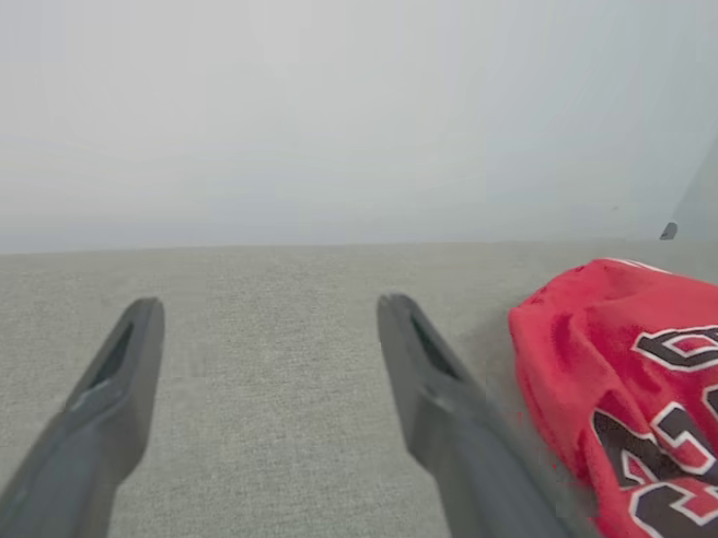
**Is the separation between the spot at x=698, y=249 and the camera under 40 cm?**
No

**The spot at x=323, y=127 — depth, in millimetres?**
Approximately 553 mm

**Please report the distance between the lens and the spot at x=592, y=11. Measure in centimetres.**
Approximately 59.6 cm

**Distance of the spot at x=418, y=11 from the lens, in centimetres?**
Approximately 52.3 cm

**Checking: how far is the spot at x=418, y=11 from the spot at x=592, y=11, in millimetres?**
Approximately 206 mm

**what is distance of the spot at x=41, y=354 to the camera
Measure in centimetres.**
Approximately 30.5 cm

